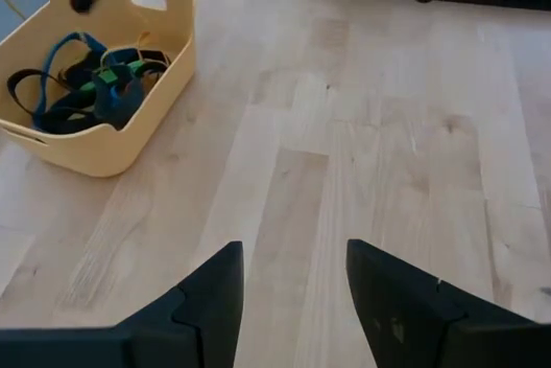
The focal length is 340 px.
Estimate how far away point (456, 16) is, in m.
0.418
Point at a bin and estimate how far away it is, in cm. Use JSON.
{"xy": [97, 152], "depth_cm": 27.1}
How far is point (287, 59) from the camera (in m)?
0.389
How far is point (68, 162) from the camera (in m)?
0.293
